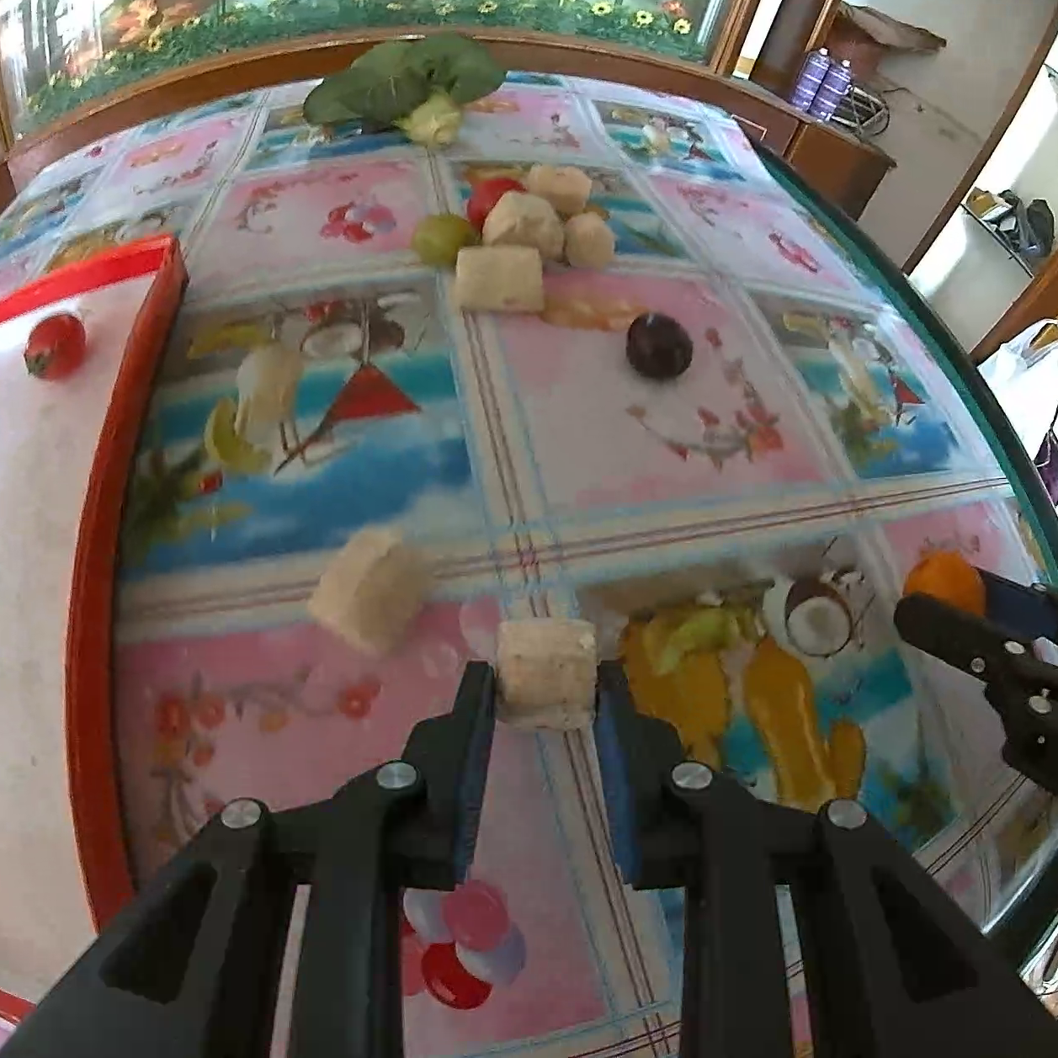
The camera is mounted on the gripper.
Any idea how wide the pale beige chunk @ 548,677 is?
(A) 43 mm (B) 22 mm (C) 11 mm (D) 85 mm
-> (B) 22 mm
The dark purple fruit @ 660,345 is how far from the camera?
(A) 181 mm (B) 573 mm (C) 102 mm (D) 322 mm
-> (A) 181 mm
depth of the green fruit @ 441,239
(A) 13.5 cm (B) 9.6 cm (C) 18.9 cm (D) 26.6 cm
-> (C) 18.9 cm
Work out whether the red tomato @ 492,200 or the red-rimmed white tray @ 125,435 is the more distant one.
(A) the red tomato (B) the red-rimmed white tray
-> (A) the red tomato
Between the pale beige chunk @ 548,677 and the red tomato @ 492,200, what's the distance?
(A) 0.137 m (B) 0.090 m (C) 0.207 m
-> (C) 0.207 m
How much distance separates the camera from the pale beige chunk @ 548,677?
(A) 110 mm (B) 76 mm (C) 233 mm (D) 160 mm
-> (A) 110 mm
